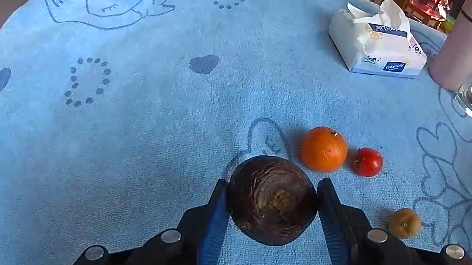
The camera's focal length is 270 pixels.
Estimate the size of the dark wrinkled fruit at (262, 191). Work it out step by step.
True span ≈ 4.0 cm
Opposite edges: (237, 166), (302, 231)
Apparent span = √((302 - 237)² + (231 - 166)²) = 92 px
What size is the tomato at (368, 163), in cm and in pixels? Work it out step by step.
True span ≈ 2.5 cm
Opposite edges: (363, 176), (374, 150)
Apparent span = √((374 - 363)² + (176 - 150)²) = 28 px
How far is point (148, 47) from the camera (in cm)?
26.9
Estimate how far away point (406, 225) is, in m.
0.182
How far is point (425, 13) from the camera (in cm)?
233.4
